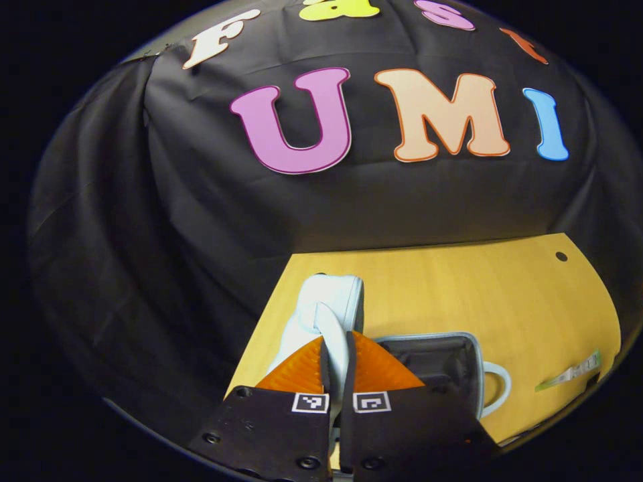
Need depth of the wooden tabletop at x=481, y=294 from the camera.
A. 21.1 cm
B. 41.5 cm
B
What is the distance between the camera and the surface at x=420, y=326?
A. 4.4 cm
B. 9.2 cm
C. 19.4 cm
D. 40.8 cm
D
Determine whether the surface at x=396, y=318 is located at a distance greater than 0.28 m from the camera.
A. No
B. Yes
B
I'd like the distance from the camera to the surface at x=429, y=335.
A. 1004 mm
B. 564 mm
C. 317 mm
C
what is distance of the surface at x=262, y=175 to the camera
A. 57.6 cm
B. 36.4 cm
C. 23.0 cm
A
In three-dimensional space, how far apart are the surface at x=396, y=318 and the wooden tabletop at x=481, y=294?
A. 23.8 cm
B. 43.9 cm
A
